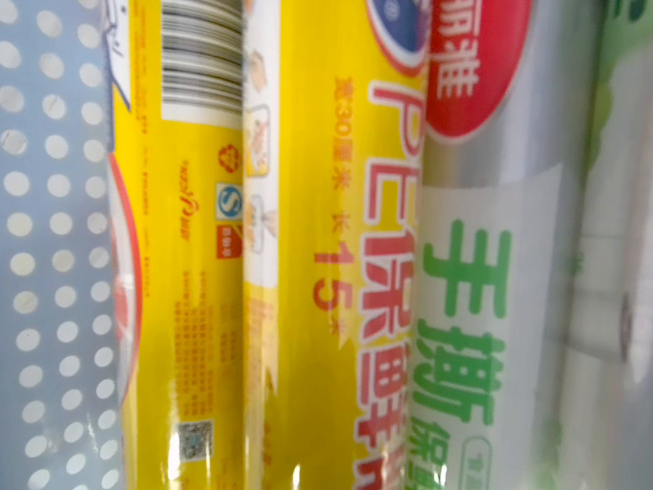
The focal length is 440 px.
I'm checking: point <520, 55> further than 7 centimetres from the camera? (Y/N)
Y
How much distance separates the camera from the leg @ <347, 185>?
I can't tell, because I don't see any leg.
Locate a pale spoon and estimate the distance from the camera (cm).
I can't find the pale spoon in this picture.
